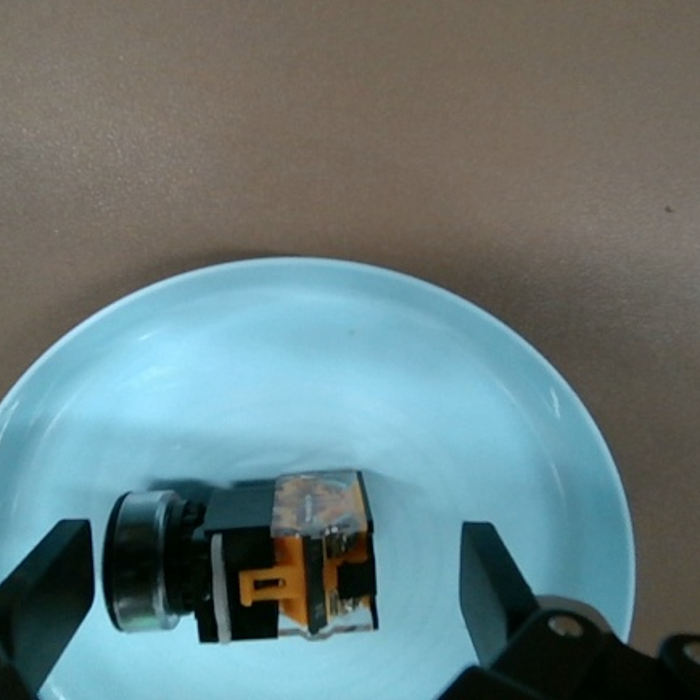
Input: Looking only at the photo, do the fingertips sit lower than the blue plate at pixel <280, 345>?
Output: Yes.
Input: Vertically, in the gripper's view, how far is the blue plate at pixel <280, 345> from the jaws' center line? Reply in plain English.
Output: Estimate: 55 mm up.
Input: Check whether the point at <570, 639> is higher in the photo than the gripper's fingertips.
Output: No.
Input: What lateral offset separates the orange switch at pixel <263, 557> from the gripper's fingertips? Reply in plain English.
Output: Looks like 2 mm to the left.
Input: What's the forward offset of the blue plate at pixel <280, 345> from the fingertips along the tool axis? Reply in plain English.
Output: About 11 mm.
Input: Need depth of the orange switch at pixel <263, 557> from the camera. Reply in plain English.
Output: 150 mm or so.
